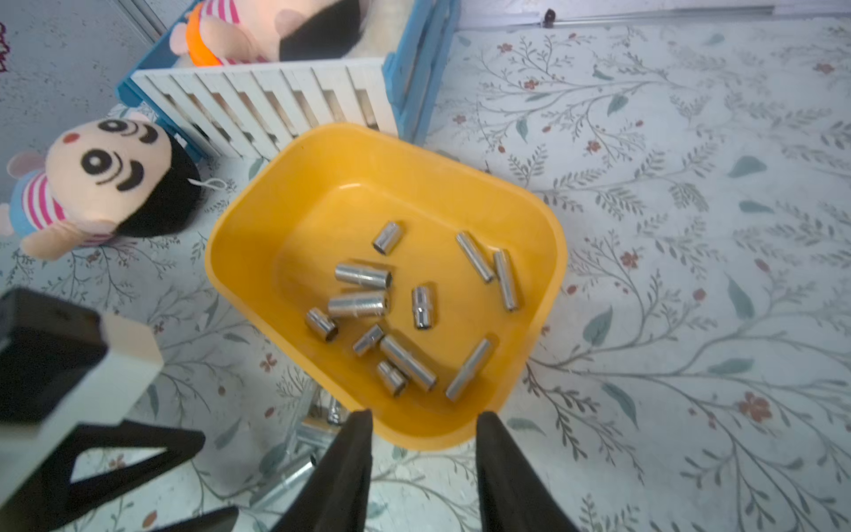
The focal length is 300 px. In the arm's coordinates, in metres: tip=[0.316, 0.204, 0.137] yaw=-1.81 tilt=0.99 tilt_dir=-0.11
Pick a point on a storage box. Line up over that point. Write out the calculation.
Storage box: at (237, 111)
Where the gripper would land: (444, 434)
Error right in the image ≈ -0.206 m
Error up in the image ≈ 0.269 m
Image right, in the arm's axes = (cos(yaw), sin(yaw)) = (cos(-1.81), sin(-1.81)) = (-0.237, -0.972)
Image up, in the arm's axes = (-sin(yaw), cos(yaw)) = (0.972, -0.237)
Move = error right · image right + error up · image up = -0.206 · (-0.237, -0.972) + 0.269 · (0.972, -0.237) = (0.310, 0.136) m
Target = tip + move = (0.316, 0.204) + (0.310, 0.136) = (0.626, 0.340) m
Length of the move = √(0.310² + 0.136²) = 0.339 m
Lined up already (within 0.02 m)? 0.339 ≥ 0.02, so no
